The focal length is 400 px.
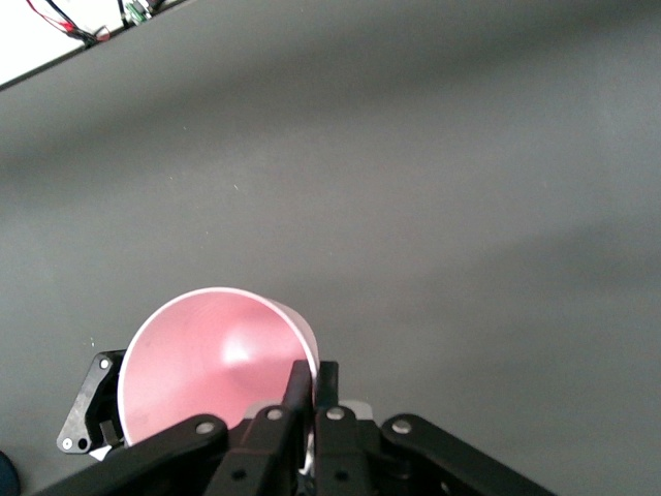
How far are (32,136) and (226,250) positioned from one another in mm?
369

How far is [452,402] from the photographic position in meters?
0.537

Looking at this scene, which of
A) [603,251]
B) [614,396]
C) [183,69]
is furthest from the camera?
[183,69]

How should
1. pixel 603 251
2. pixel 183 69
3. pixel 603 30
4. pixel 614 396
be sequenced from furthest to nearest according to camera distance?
1. pixel 183 69
2. pixel 614 396
3. pixel 603 251
4. pixel 603 30

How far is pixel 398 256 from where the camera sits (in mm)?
516

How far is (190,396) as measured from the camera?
197 millimetres

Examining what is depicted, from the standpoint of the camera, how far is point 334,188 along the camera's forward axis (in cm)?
51.9

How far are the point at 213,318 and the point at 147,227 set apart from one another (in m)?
0.454

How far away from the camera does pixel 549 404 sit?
506 millimetres

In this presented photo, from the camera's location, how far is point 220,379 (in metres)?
0.215

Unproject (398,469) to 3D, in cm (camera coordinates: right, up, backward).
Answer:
(1.7, -5.9, -10.6)

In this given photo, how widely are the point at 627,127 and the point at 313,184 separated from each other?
0.359 metres

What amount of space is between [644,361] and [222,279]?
55.2 centimetres

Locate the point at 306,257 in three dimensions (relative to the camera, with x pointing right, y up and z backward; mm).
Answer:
(-37, -11, -548)

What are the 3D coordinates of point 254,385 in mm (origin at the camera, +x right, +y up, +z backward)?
(-44, -76, -223)

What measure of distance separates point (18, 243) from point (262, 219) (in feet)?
1.502

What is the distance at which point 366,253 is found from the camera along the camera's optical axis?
1.725 feet

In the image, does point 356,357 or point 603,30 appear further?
point 356,357

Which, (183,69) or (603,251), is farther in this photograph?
(183,69)

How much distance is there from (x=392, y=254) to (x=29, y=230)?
23.83 inches

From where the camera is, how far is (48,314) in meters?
0.691

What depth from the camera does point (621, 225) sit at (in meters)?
0.446
